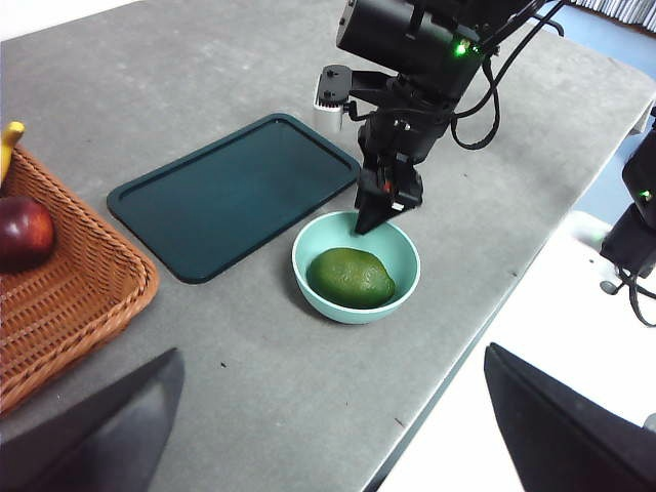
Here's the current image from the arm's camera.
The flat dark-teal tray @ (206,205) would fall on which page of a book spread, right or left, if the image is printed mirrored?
right
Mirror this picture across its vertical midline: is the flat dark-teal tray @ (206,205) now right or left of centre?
right
